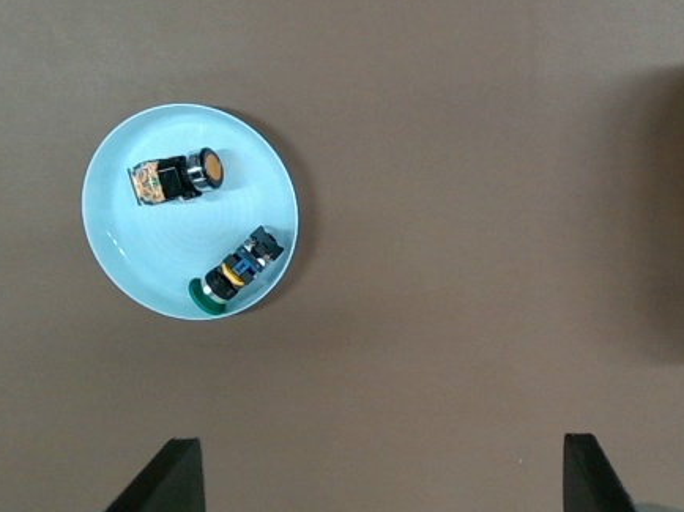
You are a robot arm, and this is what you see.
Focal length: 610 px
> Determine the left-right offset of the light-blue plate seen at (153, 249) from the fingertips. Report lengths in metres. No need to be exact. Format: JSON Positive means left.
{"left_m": 0.23}
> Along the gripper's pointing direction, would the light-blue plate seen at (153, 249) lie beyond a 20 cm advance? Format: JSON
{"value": true}
